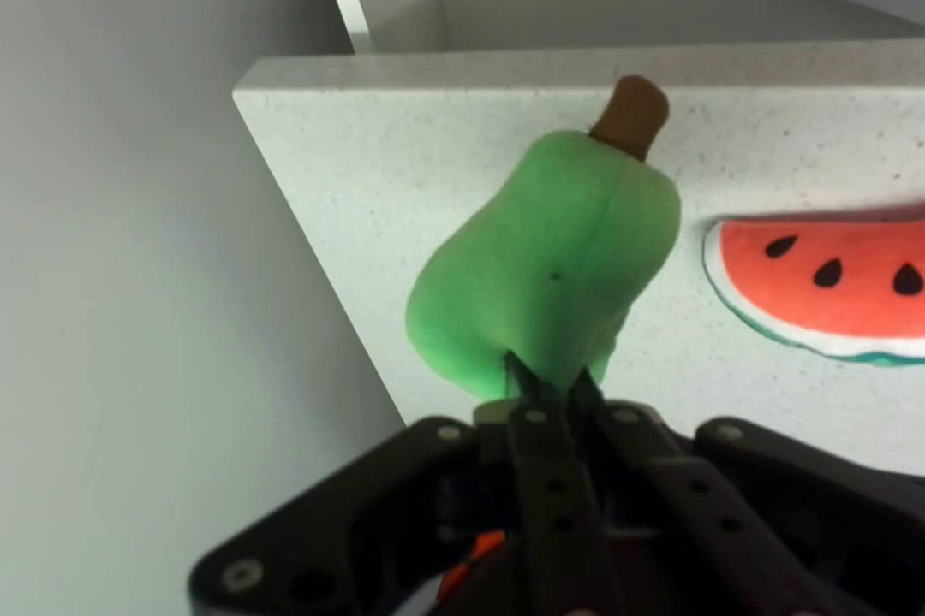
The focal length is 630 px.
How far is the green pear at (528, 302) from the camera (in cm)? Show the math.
Actual size ~ 7.4 cm
Edges: (455, 384), (652, 168)
Size in the image = sqrt((652 - 455)**2 + (384 - 168)**2) = 292 px
Distance = focal length * actual size / size in the image = 630 * 7.4 / 292 = 16.0 cm
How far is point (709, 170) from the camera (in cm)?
24.4
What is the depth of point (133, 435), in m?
0.39
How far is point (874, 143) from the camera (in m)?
0.21
